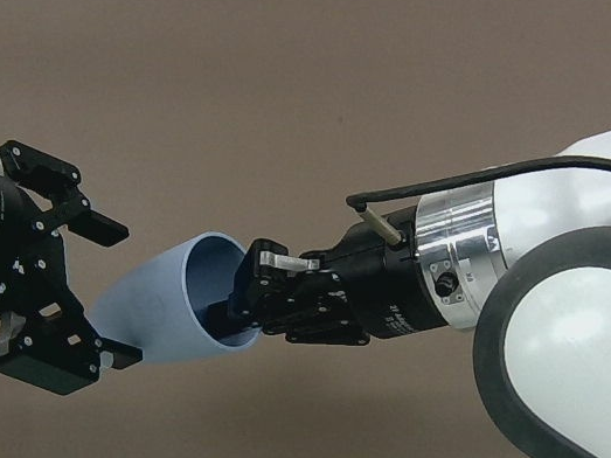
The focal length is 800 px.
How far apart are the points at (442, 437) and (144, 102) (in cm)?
48.8
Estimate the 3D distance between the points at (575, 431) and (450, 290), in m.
0.143
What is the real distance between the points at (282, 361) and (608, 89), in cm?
46.8
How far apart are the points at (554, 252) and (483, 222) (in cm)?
10.4
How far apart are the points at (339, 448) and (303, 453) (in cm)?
3.9
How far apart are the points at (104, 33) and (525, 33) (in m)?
0.466
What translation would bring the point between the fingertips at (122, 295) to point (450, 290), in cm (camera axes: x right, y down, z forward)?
20.7, 0.1, -11.1
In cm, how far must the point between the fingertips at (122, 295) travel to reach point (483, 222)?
25.5
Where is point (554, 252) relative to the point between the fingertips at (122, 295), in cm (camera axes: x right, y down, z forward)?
23.2, -1.0, -22.1
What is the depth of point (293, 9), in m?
0.882
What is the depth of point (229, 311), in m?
0.538
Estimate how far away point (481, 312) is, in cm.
33.9
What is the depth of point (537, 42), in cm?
88.1
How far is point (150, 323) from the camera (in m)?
0.507
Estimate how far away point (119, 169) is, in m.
0.872
